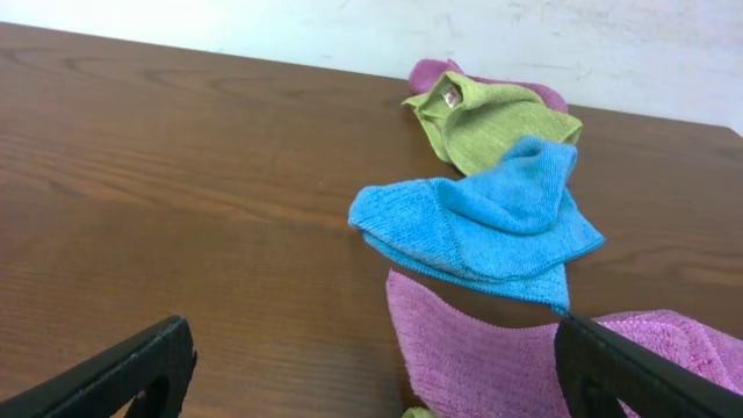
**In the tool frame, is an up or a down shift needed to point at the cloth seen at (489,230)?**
down

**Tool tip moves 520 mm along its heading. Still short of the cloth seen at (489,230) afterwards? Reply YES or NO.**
NO

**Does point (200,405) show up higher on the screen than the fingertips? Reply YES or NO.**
NO

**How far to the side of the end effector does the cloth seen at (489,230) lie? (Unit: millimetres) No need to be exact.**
103 to the right

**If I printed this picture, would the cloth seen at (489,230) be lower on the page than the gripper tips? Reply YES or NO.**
NO

